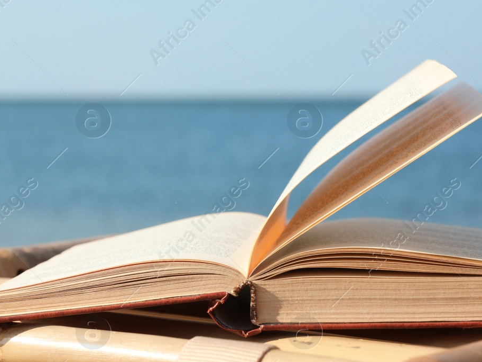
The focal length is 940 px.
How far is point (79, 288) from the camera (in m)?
0.433
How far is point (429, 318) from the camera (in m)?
0.407
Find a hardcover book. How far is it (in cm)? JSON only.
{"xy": [307, 246], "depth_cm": 42.3}
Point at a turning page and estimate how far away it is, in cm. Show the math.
Location: (387, 155)
Edge pixels: (270, 246), (476, 91)
Size in the image = sqrt((476 - 270)^2 + (246 - 91)^2) = 258 px
Physical size: about 12.0 cm
Depth = focal length * physical size / size in the image = 940 * 12.0 / 258 = 43.7 cm
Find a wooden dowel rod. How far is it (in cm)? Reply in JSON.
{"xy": [112, 359], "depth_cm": 41.4}
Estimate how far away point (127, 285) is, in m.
0.426
